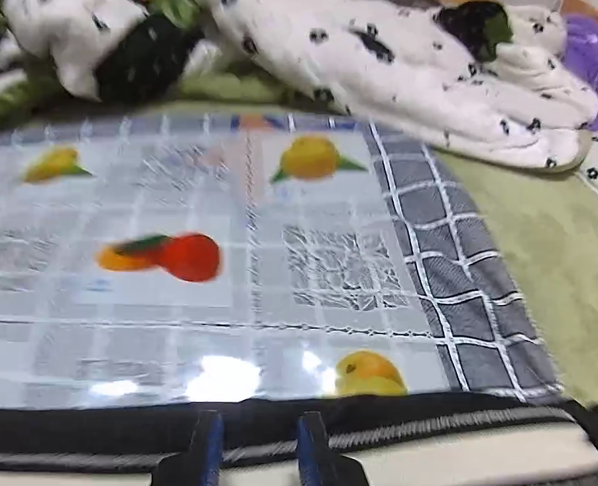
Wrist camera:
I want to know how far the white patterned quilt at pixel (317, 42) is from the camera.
490 mm.

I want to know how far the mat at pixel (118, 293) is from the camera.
233 mm.

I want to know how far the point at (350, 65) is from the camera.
484 mm.

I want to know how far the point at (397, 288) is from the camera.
273 mm.

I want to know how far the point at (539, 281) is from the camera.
324 mm.

